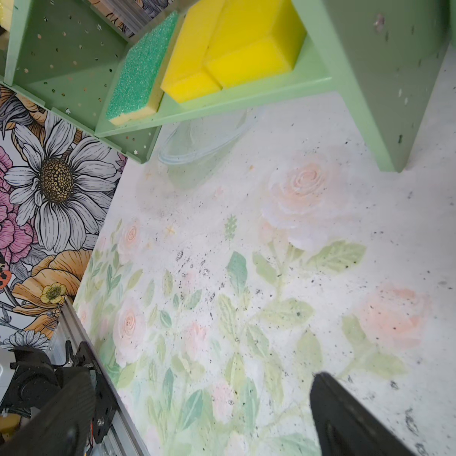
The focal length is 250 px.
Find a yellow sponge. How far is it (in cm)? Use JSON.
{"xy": [256, 43], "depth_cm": 16.6}
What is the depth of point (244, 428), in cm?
26.3
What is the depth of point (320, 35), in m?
0.128
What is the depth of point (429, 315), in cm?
18.7
